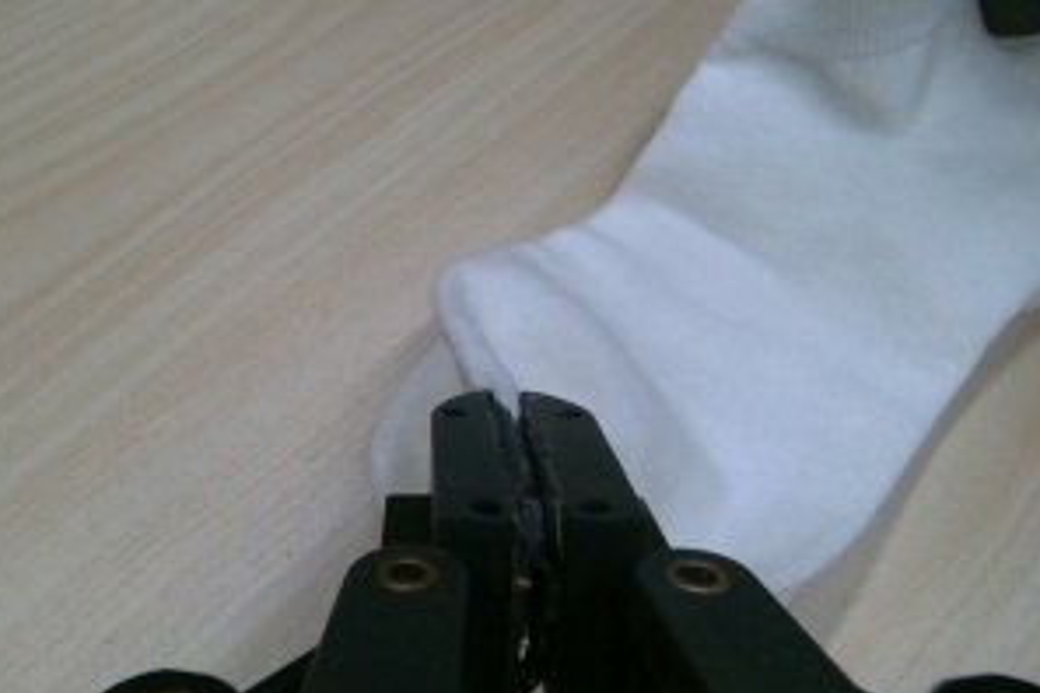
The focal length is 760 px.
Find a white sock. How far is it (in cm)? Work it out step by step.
Pixel: (880, 190)
Edge pixels: (635, 166), (931, 429)
Apparent size = sqrt((931 - 635)^2 + (429 - 166)^2) = 396 px
Actual size: about 8.3 cm
Depth = focal length * actual size / apparent size = 760 * 8.3 / 396 = 15.9 cm
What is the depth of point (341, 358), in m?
0.157
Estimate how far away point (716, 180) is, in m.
0.169
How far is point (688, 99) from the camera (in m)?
0.176
